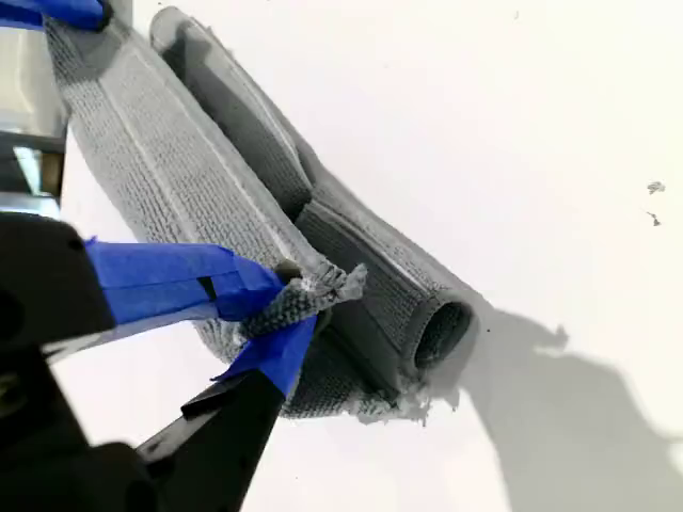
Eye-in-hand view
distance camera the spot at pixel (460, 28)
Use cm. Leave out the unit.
17.1
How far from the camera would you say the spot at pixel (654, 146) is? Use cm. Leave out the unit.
12.9
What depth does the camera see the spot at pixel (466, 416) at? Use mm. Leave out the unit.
179
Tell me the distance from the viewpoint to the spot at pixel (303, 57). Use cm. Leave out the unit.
23.8
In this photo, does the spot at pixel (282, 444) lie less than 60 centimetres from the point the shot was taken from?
Yes.
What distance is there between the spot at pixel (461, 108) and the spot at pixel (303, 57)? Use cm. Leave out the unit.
10.1
